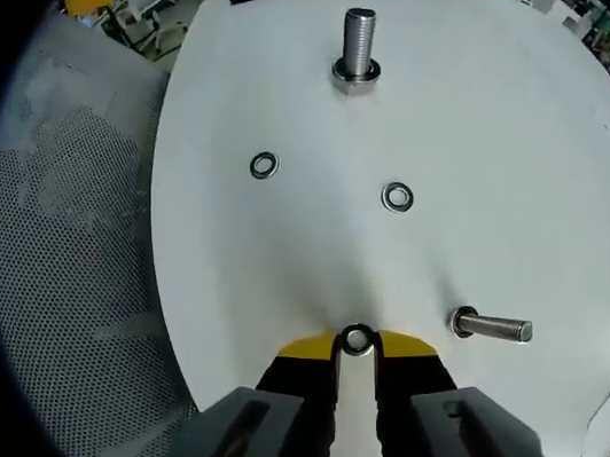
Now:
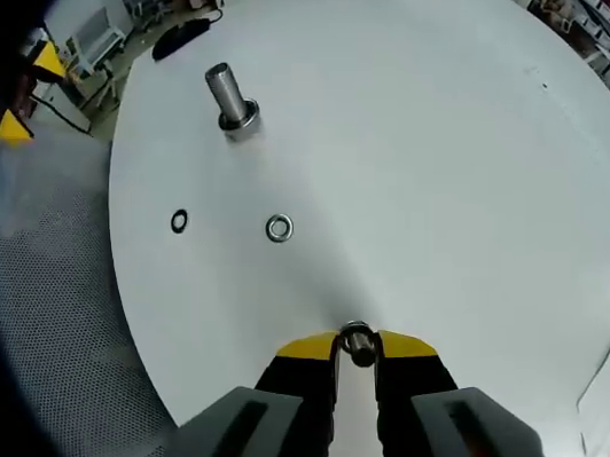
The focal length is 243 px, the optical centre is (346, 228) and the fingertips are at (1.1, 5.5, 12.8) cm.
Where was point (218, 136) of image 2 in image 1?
[321, 88]
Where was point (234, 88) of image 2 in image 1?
[369, 39]
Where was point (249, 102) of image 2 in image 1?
[372, 61]
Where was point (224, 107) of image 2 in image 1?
[347, 54]
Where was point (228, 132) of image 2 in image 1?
[340, 83]
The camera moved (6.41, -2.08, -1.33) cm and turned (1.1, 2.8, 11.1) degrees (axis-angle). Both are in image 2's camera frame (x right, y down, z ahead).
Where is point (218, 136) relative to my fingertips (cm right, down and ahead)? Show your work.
Same point in image 1: (321, 88)
Lens distortion: too large to triangulate
Estimated depth ≈ 18.2 cm
Right of the camera ≈ -11.4 cm
Down from the camera ≈ -8.1 cm
Offset = (right, down, depth) - fingertips = (-11.4, -8.1, 18.2) - (1.1, 5.5, 12.8) = (-12.5, -13.6, 5.4) cm
Would closing now pinch that exact spot? no
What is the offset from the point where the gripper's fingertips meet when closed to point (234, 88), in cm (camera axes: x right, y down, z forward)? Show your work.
Same point in image 1: (369, 39)
Lens distortion: too large to triangulate
Estimated depth ≈ 13.8 cm
Right of the camera ≈ -8.0 cm
Down from the camera ≈ -9.9 cm
Offset = (right, down, depth) - fingertips = (-8.0, -9.9, 13.8) - (1.1, 5.5, 12.8) = (-9.1, -15.4, 1.0) cm
Would closing now pinch that exact spot? no
